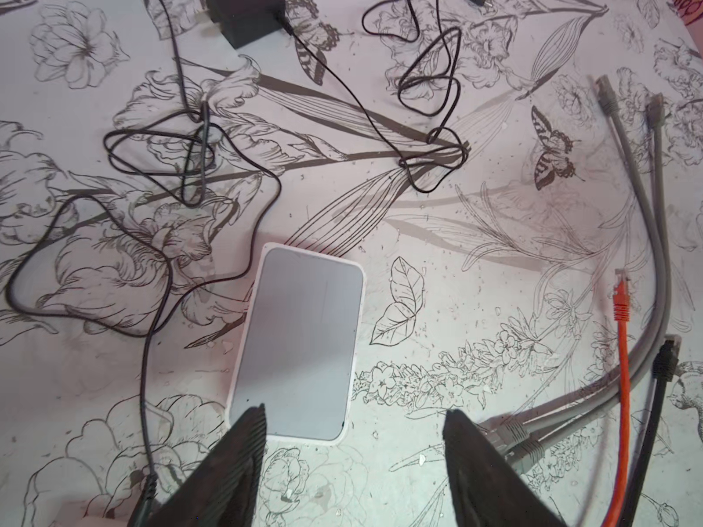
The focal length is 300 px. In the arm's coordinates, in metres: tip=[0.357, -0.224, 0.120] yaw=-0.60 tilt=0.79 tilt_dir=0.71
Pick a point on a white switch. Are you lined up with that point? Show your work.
White switch: pixel (301, 348)
Where the gripper would land if it went straight down: (313, 395)
Gap right in the picture ~ -0.008 m
Gap up in the picture ~ 0.025 m
Picture right, in the arm's axes = (cos(yaw), sin(yaw)) = (cos(-0.60), sin(-0.60)) = (0.825, -0.565)
Picture up, in the arm's axes = (-sin(yaw), cos(yaw)) = (0.565, 0.825)
Move = gap right * picture right + gap up * picture up = -0.008 * (0.825, -0.565) + 0.025 * (0.565, 0.825) = (0.008, 0.025) m
New position = tip + move = (0.357, -0.224) + (0.008, 0.025) = (0.365, -0.199) m
Distance to move = sqrt(0.008**2 + 0.025**2) = 0.026 m
Lined up (within 0.02 m)? 0.026 >= 0.02, so no
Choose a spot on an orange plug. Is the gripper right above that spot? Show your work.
Orange plug: pixel (620, 297)
Where the gripper would land if it went straight down: (313, 395)
Gap right in the picture ~ 0.263 m
Gap up in the picture ~ 0.062 m
Picture right, in the arm's axes = (cos(yaw), sin(yaw)) = (cos(-0.60), sin(-0.60)) = (0.825, -0.565)
Picture up, in the arm's axes = (-sin(yaw), cos(yaw)) = (0.565, 0.825)
Move = gap right * picture right + gap up * picture up = 0.263 * (0.825, -0.565) + 0.062 * (0.565, 0.825) = (0.252, -0.097) m
New position = tip + move = (0.357, -0.224) + (0.252, -0.097) = (0.609, -0.321) m
Distance to move = sqrt(0.252**2 + (-0.097)**2) = 0.270 m
Lined up (within 0.02 m)? 0.270 >= 0.02, so no
